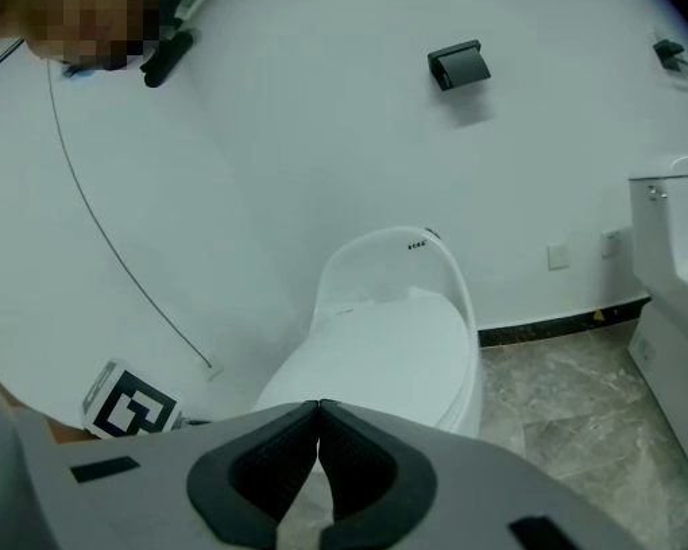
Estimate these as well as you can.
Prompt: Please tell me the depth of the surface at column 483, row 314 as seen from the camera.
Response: around 30.3 inches

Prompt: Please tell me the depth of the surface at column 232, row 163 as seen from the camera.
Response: around 38.6 inches

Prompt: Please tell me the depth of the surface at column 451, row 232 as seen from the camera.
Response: around 28.7 inches

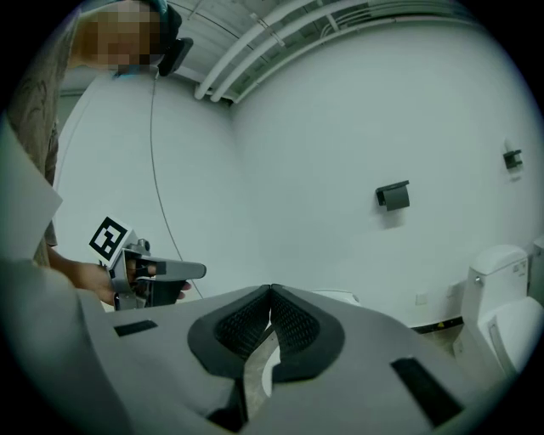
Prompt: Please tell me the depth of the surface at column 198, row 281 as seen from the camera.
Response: around 29.4 inches

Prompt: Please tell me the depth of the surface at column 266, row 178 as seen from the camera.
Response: around 43.9 inches

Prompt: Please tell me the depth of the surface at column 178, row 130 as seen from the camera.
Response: around 32.0 inches

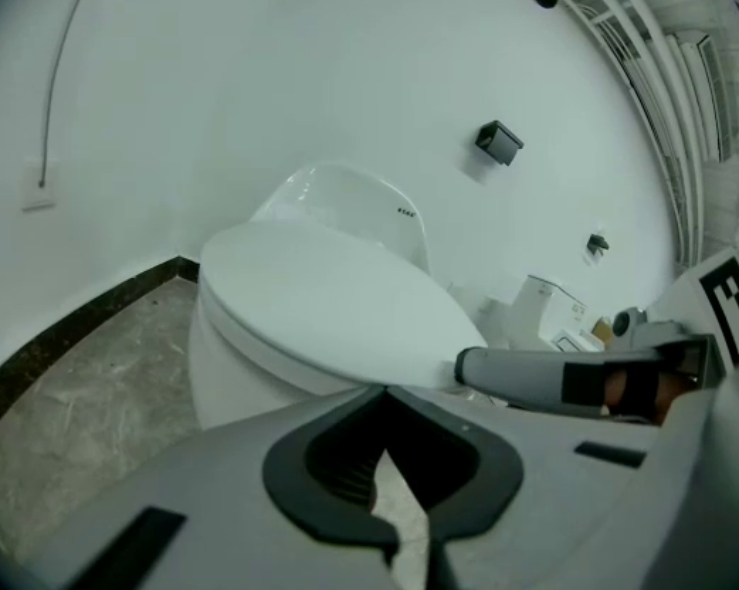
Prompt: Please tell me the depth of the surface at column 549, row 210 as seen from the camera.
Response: around 35.9 inches

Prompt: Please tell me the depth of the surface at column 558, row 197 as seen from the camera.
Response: around 35.0 inches

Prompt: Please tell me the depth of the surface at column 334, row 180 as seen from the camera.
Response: around 18.9 inches

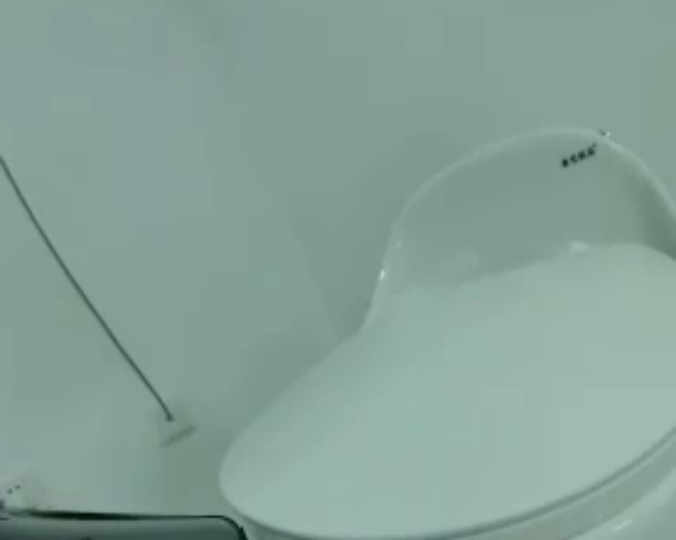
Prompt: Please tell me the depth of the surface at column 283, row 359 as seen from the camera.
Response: around 39.6 inches

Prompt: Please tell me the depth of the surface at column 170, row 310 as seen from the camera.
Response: around 32.5 inches

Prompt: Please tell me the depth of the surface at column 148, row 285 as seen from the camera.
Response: around 31.7 inches

